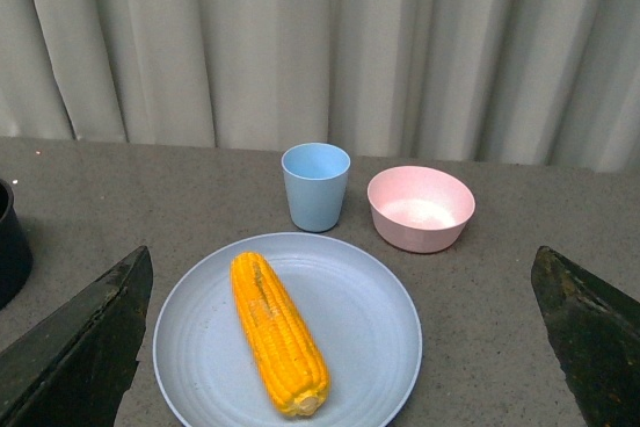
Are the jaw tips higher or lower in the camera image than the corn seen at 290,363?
In the camera image, the jaw tips appear higher than the corn seen at 290,363.
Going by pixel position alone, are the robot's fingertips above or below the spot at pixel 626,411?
The robot's fingertips appear above the spot at pixel 626,411 in the image.
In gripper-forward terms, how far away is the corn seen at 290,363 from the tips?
That'd be 13.7 cm.
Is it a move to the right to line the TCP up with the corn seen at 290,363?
no
